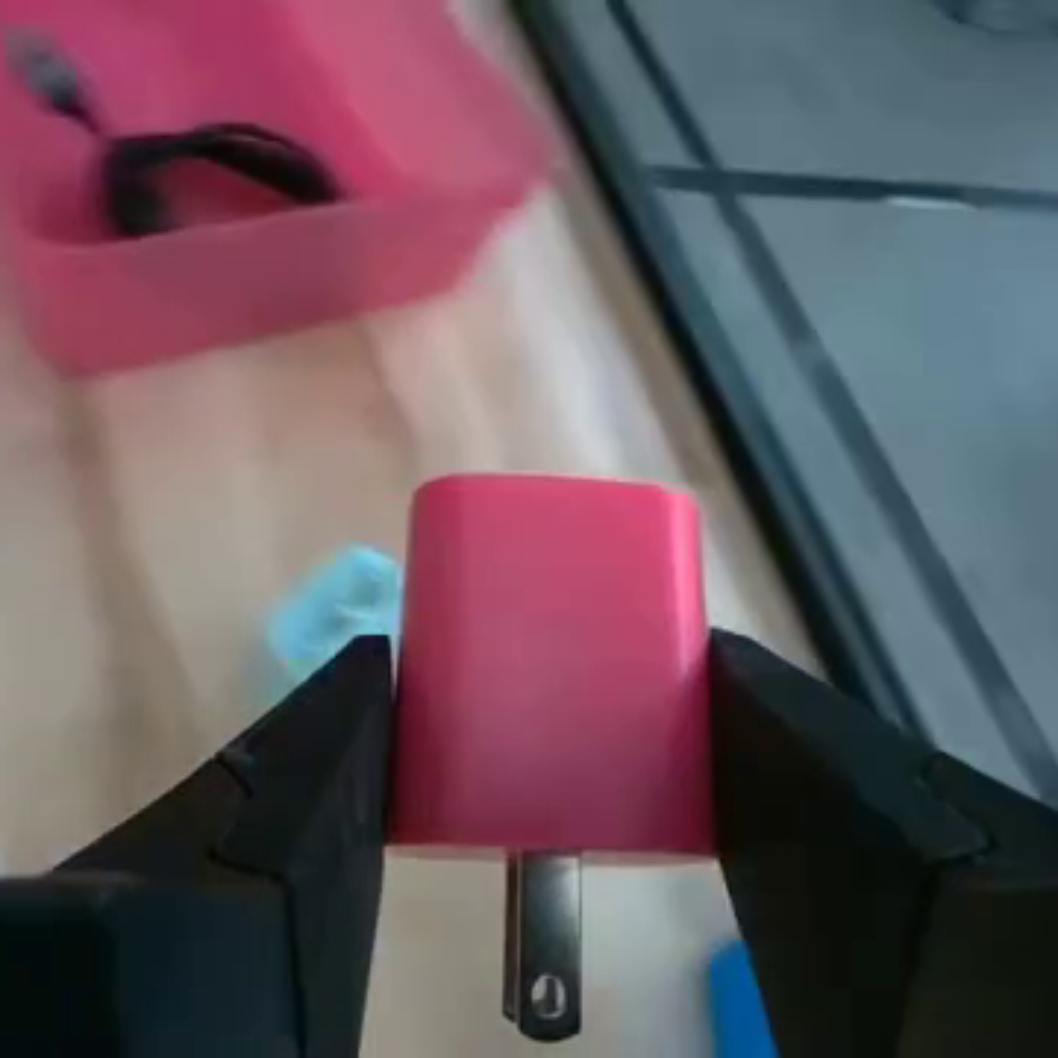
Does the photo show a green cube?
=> no
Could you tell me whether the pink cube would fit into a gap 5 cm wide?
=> yes
